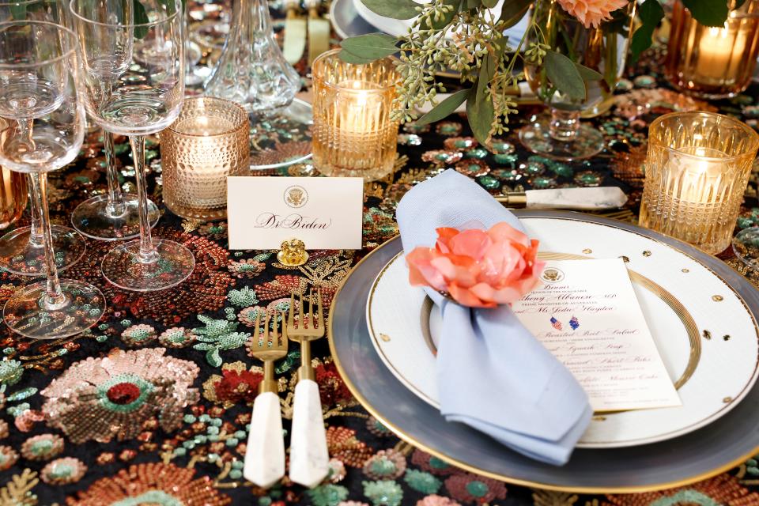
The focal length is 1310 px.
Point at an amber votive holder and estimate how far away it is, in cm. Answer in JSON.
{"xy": [353, 118], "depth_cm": 121.8}
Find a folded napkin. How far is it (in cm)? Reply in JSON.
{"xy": [492, 341], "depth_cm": 95.5}
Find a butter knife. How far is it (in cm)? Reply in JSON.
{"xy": [567, 198], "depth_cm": 120.1}
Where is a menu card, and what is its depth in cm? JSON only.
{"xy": [599, 333], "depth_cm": 101.8}
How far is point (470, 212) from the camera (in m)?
1.07
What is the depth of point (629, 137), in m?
1.38
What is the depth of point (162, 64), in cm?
104.7
